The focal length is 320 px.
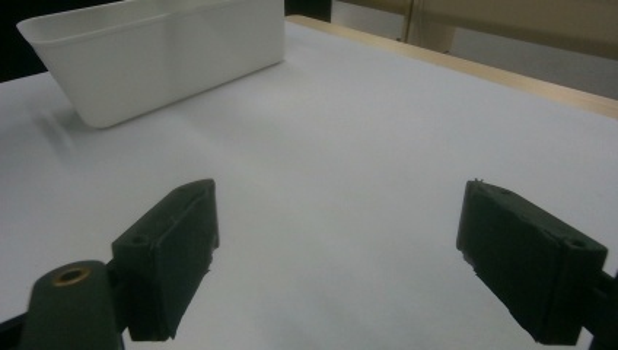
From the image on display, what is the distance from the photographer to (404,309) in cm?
18.5

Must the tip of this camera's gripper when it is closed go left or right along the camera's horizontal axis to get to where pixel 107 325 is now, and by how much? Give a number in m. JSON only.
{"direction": "left", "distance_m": 0.039}

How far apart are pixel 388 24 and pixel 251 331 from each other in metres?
2.638

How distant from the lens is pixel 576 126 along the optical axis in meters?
0.317

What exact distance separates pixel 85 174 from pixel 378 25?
8.502ft

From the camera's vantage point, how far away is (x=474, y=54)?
2.127 meters

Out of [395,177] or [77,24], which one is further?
[77,24]

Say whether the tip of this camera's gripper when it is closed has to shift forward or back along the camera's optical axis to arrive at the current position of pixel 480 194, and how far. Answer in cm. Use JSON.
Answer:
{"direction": "back", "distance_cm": 2.3}

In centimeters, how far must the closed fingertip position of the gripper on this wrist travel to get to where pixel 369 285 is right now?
11.0

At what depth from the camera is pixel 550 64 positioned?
196.5 centimetres

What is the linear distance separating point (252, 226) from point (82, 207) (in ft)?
0.468

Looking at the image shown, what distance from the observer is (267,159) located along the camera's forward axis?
291mm

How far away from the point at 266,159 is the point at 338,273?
0.429ft

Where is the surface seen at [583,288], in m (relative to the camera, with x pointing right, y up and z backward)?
(0.058, -0.024, -0.067)

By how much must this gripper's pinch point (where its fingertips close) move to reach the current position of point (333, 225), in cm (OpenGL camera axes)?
(0.9, -3.1, -12.1)

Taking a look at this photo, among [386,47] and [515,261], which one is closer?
[515,261]

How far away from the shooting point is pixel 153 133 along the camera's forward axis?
1.078ft

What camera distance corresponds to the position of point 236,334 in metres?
0.177

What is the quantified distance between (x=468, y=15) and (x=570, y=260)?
6.009 feet

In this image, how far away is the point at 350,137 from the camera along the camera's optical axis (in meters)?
0.313

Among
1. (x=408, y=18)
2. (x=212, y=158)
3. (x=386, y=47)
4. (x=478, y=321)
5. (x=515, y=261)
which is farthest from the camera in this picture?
(x=408, y=18)

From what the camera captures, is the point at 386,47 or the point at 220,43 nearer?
the point at 220,43

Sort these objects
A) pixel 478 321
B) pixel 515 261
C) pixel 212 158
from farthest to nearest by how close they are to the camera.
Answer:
1. pixel 212 158
2. pixel 478 321
3. pixel 515 261

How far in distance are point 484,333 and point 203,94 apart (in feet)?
1.190

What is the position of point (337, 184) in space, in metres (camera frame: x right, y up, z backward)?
(0.024, -0.008, -0.265)

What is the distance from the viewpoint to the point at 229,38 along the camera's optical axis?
0.372m

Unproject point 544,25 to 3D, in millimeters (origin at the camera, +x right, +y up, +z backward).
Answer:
(1026, 649, -1368)
